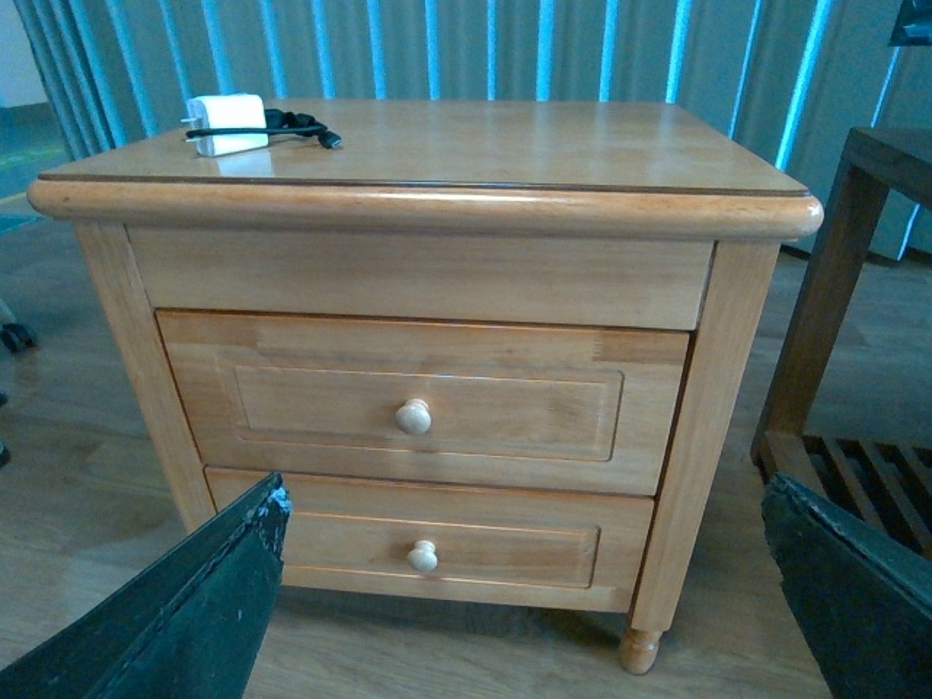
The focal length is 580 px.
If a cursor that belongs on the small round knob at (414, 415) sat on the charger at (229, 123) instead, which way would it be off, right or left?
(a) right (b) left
b
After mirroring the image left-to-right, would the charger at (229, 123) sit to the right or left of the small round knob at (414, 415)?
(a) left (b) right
b
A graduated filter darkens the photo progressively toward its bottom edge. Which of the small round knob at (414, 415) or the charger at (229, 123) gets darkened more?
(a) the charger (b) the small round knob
b
